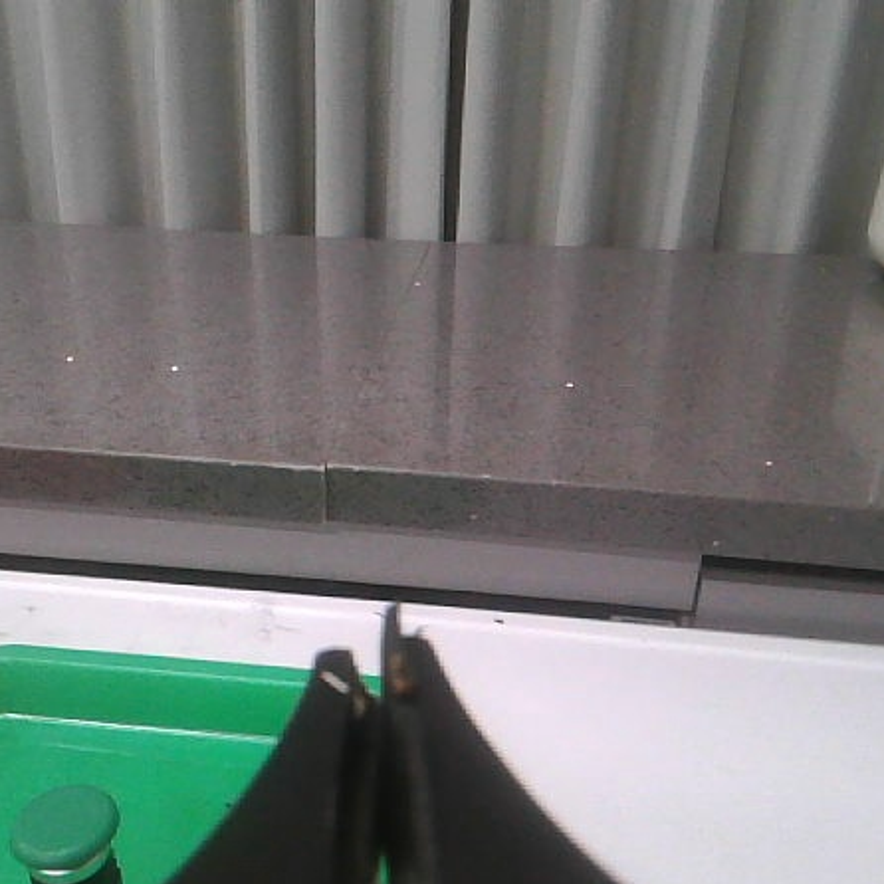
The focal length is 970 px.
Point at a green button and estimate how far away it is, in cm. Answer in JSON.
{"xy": [62, 833], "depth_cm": 34.7}
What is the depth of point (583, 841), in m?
0.445
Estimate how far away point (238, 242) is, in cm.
111.9
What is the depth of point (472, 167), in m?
1.139
